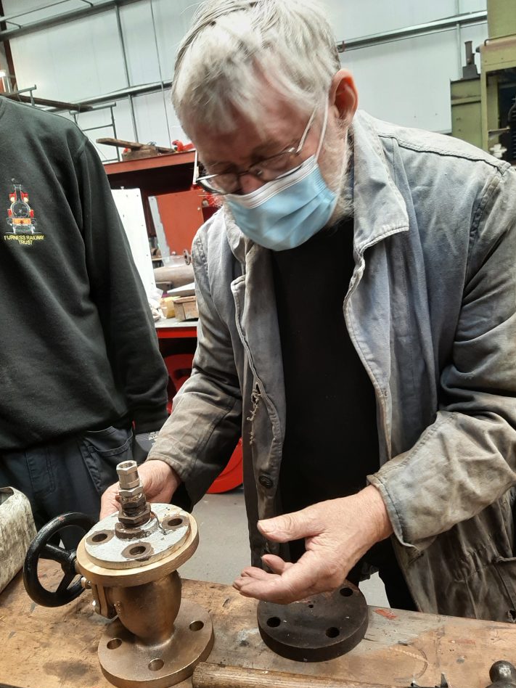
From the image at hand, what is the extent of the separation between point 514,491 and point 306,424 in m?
0.41

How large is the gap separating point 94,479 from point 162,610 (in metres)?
0.71

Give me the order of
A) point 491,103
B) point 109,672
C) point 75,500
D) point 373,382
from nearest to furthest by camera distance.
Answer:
point 109,672 → point 373,382 → point 75,500 → point 491,103

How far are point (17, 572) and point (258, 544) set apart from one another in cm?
49

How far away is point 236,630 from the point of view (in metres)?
0.83

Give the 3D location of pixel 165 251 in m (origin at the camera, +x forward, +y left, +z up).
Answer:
(4.89, 0.84, 0.83)

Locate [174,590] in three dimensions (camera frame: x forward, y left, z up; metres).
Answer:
(0.76, 0.12, -0.35)

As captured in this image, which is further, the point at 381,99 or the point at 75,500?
the point at 381,99

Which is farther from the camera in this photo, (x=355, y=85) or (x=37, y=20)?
(x=37, y=20)

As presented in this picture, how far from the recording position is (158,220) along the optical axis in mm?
4841

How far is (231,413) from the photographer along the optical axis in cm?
117

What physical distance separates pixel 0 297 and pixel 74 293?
0.17 meters

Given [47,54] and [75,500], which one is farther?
[47,54]

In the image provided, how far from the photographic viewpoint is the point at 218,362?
119cm

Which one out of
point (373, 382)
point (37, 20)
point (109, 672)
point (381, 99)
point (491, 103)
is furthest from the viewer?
point (37, 20)

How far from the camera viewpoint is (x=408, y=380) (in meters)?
0.94

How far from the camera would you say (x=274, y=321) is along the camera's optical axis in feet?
3.38

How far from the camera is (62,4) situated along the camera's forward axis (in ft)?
25.2

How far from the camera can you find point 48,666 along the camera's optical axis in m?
0.79

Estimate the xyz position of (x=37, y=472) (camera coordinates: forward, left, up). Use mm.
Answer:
(1344, 550, -319)

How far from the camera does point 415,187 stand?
0.90 metres

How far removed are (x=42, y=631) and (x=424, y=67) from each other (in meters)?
6.76

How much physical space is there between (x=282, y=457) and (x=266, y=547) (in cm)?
22
